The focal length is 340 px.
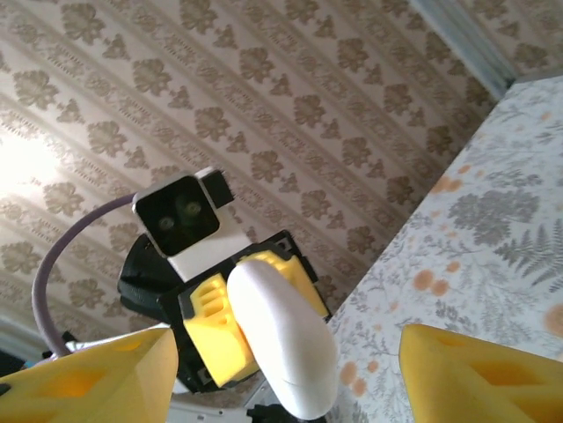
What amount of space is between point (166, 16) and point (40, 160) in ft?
1.145

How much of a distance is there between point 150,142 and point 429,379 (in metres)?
0.667

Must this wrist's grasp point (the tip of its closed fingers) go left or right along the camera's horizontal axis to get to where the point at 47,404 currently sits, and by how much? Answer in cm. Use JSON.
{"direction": "left", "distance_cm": 4.1}

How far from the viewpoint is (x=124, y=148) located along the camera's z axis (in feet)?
2.122

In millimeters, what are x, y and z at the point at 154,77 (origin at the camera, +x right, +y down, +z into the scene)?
(-240, -246, 631)

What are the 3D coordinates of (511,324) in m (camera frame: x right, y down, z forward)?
(0.276, 0.137, 0.411)

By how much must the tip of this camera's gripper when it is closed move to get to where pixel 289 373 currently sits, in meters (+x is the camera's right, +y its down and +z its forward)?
(0.001, 0.015, 0.015)

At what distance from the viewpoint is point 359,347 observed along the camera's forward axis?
1.969 ft

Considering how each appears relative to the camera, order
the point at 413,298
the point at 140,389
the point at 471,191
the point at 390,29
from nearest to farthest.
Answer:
1. the point at 140,389
2. the point at 413,298
3. the point at 471,191
4. the point at 390,29

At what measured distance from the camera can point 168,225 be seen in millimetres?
207

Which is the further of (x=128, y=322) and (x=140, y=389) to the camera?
(x=128, y=322)

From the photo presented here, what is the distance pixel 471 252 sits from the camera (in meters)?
0.526

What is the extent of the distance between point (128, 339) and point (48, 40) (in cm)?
70.4

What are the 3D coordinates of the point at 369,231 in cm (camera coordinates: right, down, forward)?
(19.5, 4.6, 78.2)

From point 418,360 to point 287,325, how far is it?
0.133 ft

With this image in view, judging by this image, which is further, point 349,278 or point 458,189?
point 349,278

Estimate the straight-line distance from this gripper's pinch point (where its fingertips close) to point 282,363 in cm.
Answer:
2.0

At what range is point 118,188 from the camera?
660 mm

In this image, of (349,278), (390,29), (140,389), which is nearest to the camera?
(140,389)

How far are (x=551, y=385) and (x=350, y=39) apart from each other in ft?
2.410

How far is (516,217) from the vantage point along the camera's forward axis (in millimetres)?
497

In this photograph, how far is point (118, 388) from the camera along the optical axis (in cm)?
6.3

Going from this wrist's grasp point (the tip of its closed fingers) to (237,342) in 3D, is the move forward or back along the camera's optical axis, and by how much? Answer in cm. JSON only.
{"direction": "forward", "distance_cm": 4.8}

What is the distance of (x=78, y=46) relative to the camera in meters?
0.597

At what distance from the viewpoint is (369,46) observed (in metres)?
0.696

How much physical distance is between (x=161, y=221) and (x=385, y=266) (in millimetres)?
555

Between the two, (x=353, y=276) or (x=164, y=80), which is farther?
(x=353, y=276)
